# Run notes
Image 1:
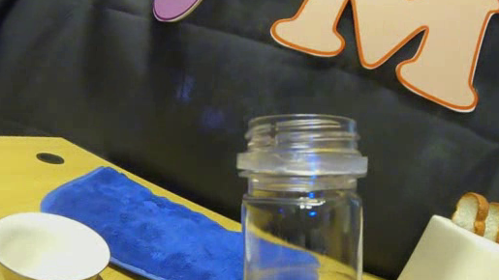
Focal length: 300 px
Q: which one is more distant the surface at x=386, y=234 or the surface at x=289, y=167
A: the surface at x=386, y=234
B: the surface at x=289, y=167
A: A
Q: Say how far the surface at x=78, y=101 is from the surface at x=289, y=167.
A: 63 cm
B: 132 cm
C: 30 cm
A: A
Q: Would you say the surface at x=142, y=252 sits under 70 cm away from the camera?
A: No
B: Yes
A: B
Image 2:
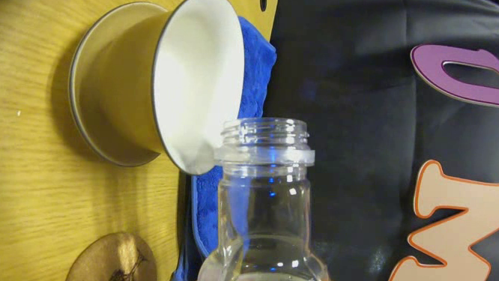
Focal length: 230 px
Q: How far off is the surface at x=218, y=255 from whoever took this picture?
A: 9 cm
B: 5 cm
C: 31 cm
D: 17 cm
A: A
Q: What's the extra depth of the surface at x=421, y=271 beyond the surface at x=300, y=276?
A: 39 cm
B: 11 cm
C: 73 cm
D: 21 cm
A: D
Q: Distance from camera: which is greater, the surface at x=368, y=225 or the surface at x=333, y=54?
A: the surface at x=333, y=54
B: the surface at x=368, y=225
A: A
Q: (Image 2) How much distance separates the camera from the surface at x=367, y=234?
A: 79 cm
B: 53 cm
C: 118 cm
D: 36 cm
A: D
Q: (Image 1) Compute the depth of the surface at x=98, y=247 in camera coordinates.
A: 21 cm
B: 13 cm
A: A
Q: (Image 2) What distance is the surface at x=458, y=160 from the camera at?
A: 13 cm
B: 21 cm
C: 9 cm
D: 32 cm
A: D
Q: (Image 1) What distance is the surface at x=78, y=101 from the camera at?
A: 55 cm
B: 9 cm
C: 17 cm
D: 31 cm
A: A
